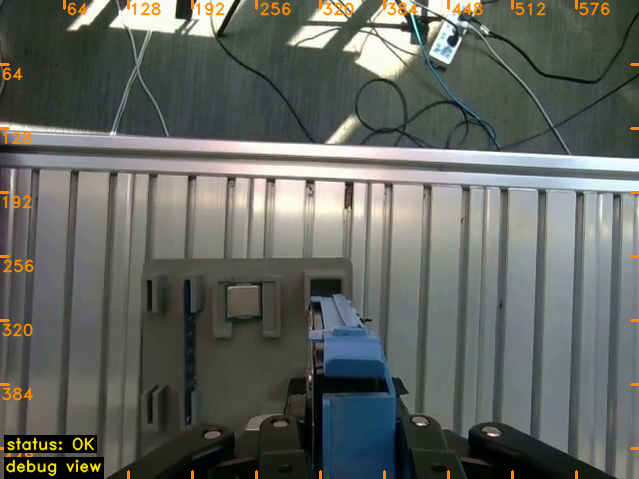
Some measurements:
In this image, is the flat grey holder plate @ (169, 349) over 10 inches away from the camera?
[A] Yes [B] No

A

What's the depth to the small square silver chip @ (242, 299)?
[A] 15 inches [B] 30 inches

A

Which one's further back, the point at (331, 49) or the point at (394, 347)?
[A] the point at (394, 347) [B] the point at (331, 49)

B

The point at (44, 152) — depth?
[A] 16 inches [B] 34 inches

A

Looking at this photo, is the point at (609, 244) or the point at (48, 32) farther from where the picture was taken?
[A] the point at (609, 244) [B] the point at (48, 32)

B

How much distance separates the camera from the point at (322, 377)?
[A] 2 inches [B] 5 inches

B

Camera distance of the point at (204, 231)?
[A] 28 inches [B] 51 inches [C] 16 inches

C

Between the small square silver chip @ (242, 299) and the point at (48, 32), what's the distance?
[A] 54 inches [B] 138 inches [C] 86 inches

A

